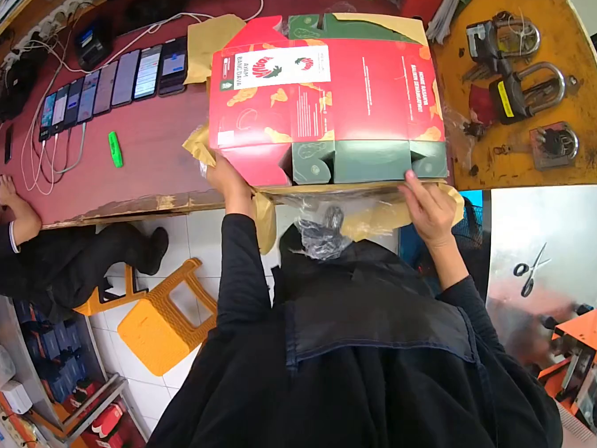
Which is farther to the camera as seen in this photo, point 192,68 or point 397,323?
point 192,68

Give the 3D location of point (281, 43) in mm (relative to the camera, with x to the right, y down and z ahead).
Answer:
(-30, -277, 353)

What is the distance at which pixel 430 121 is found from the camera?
0.350m

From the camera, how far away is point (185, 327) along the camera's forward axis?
3.135 ft

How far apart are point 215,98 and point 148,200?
1.153ft

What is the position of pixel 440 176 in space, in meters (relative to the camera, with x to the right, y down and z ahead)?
(0.207, -0.071, 0.358)

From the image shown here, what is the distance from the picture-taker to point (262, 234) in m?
0.512

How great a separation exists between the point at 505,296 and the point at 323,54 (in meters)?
0.641

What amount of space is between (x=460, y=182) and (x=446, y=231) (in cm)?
21.9

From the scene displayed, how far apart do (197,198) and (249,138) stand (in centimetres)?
26.7

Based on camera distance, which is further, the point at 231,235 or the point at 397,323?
the point at 231,235

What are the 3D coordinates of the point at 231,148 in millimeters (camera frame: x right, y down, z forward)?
(-97, -107, 372)

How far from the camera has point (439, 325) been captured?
0.711 feet

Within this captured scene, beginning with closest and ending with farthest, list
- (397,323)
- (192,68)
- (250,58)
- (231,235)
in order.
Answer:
(397,323) → (250,58) → (231,235) → (192,68)

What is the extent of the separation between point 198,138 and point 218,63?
16.2 cm

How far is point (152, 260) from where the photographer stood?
1398 millimetres

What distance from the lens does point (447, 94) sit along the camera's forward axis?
50.9 centimetres

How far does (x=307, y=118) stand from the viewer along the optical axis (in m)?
0.363

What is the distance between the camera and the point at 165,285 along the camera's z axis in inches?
40.56

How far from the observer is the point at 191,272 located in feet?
4.105

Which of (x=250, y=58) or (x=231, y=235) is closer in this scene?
(x=250, y=58)

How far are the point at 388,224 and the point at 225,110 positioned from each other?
0.324 meters

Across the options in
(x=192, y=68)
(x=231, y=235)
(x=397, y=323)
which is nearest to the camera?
(x=397, y=323)
